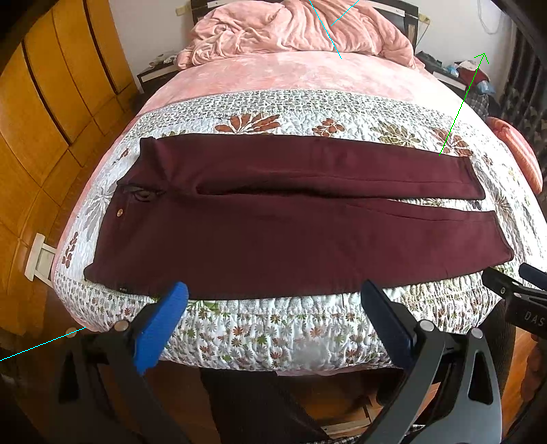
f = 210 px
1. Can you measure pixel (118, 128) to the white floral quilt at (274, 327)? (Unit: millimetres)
2183mm.
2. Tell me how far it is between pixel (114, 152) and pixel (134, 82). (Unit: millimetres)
1830mm.
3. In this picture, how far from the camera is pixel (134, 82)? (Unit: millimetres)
1438mm.
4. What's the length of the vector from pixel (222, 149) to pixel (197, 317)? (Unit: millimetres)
316mm.
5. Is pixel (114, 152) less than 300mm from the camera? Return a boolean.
False
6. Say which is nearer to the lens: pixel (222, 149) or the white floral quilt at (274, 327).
The white floral quilt at (274, 327).
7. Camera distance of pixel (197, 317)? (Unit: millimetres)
261mm.
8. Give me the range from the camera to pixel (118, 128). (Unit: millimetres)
1431mm.
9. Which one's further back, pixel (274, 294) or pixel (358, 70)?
Pixel (358, 70).
